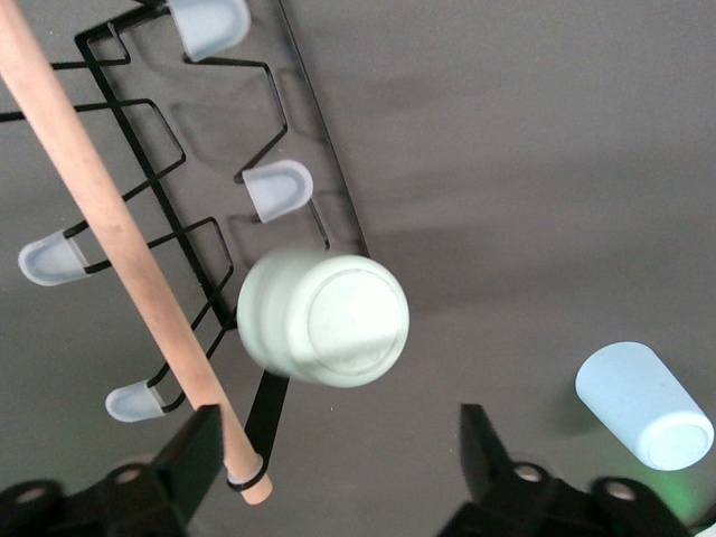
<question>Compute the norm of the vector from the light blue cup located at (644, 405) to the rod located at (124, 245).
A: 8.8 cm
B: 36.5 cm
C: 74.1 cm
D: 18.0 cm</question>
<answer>B</answer>
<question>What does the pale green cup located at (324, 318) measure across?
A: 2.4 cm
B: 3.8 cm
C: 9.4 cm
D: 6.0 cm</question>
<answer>D</answer>
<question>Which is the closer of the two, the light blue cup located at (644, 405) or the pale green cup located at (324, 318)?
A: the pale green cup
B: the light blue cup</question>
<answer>A</answer>
